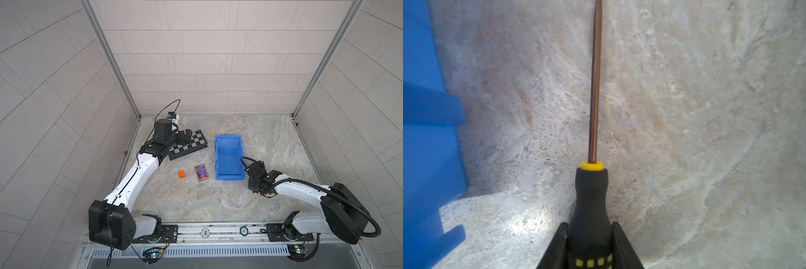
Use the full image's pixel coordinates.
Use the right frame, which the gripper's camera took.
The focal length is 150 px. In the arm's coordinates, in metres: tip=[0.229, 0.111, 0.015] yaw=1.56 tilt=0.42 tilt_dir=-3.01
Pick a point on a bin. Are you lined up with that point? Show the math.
Bin: pixel (414, 139)
Where the gripper would land: (587, 227)
Offset right in the picture: about -0.082 m
Offset up in the picture: about 0.052 m
Picture right, in the arm's axes = (cos(yaw), sin(yaw)) = (cos(1.56), sin(1.56)) = (0.011, 1.000)
Picture up, in the arm's axes = (-sin(yaw), cos(yaw)) = (-1.000, 0.011)
Move = offset right * picture right + offset up * picture up = -0.082 * (0.011, 1.000) + 0.052 * (-1.000, 0.011) = (-0.053, -0.081) m
Goal = tip + move = (0.229, 0.111) + (-0.053, -0.081) = (0.176, 0.030) m
Distance to move = sqrt((-0.053)^2 + (-0.081)^2) = 0.097 m
Lined up (within 0.02 m)? 0.097 >= 0.02, so no
